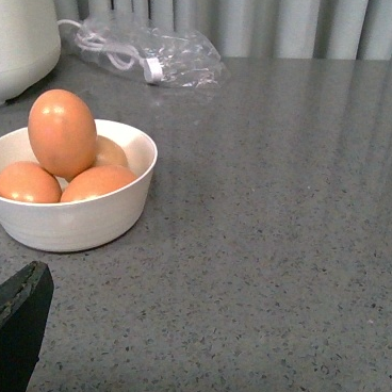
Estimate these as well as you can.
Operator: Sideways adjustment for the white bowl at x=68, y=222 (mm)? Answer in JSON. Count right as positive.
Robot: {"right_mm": -72}
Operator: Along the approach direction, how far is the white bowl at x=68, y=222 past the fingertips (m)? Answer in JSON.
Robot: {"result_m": 0.120}
